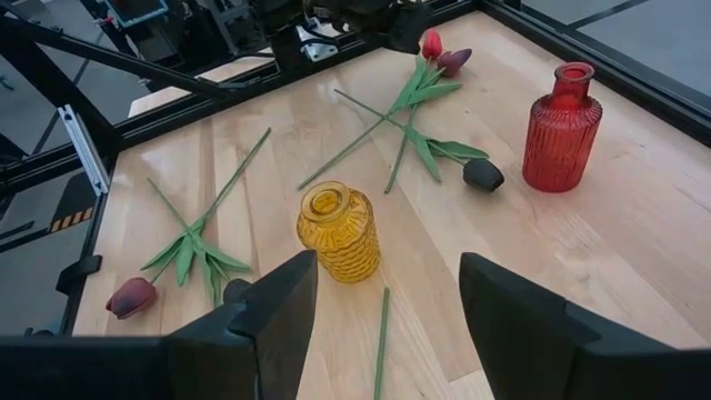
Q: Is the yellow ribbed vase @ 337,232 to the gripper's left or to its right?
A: left
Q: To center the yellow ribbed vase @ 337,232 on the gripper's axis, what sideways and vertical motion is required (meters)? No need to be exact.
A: 0.03 meters to the left and 0.08 meters down
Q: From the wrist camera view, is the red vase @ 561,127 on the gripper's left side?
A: no
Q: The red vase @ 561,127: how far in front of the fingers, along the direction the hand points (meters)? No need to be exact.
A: 0.23 meters
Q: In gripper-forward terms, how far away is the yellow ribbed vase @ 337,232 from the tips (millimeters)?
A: 183 millimeters
